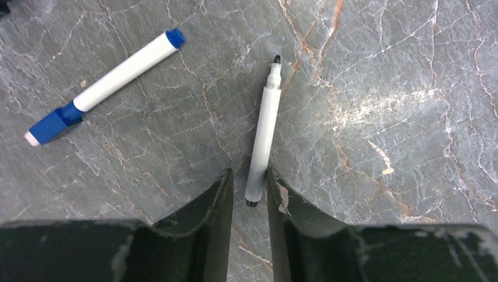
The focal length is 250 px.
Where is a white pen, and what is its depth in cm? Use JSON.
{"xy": [270, 101], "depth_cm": 12.9}
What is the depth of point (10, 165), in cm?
17.2
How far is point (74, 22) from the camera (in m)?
0.133
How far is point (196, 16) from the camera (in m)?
0.125
